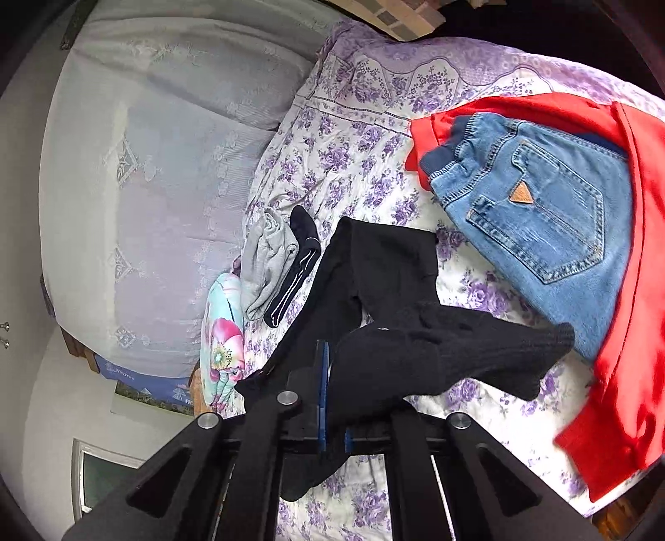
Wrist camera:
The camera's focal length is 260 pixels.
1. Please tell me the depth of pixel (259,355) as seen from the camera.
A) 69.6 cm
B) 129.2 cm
A
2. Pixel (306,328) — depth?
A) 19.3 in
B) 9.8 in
A
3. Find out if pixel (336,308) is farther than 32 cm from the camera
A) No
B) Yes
B
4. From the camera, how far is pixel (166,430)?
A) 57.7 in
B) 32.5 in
A
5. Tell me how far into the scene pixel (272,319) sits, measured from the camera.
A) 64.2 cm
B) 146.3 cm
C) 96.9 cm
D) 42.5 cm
A
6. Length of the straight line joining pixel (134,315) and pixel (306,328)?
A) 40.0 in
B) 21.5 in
A
